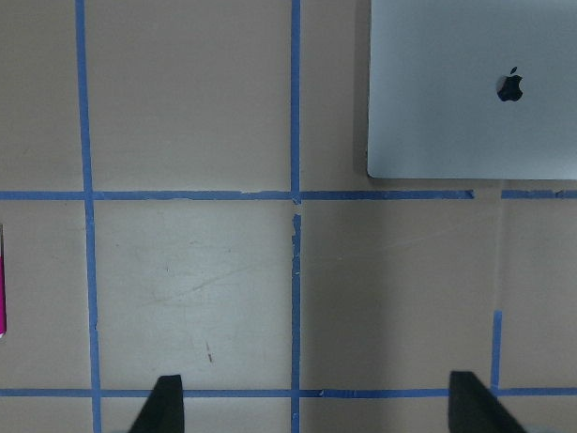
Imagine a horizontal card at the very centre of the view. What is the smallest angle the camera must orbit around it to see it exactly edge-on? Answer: about 85°
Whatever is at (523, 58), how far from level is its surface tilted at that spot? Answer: about 1°
